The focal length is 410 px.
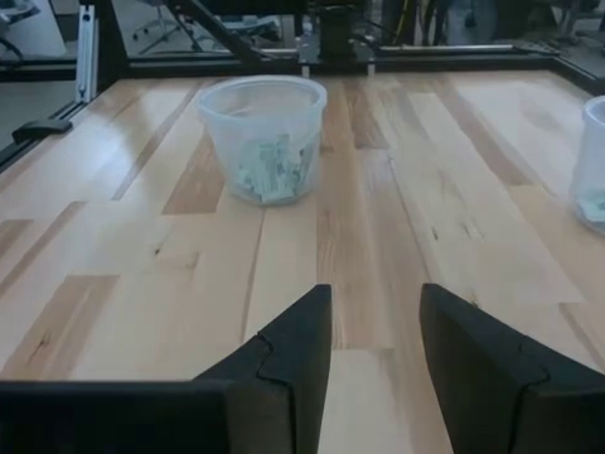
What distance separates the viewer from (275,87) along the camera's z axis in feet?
1.187

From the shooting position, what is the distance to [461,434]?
0.077m

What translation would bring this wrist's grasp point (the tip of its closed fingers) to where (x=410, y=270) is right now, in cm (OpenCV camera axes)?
(5.7, 1.2, 17.9)

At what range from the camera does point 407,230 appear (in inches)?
12.79

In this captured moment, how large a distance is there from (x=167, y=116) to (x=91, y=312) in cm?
35.0

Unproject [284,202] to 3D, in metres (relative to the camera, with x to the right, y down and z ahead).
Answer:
(-0.015, -0.021, 0.355)

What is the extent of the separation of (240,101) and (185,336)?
19.4cm

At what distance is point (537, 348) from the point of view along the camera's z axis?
2.61 inches

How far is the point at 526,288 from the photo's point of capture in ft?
0.871

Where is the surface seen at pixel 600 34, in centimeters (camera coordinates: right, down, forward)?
(282.5, -182.7, 360.2)

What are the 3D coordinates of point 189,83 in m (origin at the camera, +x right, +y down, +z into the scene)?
(-0.178, -0.229, 0.668)

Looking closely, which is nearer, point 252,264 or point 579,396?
point 579,396

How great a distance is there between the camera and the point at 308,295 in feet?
0.319

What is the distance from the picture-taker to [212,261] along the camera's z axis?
0.308 metres

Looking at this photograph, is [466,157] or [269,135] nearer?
[269,135]

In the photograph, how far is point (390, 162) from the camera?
420 mm

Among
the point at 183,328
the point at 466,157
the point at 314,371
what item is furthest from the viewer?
the point at 466,157

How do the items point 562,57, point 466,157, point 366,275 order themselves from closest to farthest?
1. point 366,275
2. point 466,157
3. point 562,57

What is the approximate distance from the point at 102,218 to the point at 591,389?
376 millimetres

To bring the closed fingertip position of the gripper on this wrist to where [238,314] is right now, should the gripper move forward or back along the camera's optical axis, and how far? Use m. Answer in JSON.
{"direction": "forward", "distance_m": 0.157}

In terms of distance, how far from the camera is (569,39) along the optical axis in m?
3.711

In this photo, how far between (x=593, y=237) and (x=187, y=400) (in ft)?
1.175

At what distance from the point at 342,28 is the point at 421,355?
0.572 metres

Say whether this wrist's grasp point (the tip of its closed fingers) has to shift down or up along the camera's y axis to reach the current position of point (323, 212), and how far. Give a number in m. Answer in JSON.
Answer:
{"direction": "up", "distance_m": 0.031}

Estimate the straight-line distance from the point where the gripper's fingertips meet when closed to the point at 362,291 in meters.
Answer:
0.169

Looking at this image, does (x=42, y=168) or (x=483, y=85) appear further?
(x=483, y=85)

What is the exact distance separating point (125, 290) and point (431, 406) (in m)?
0.211
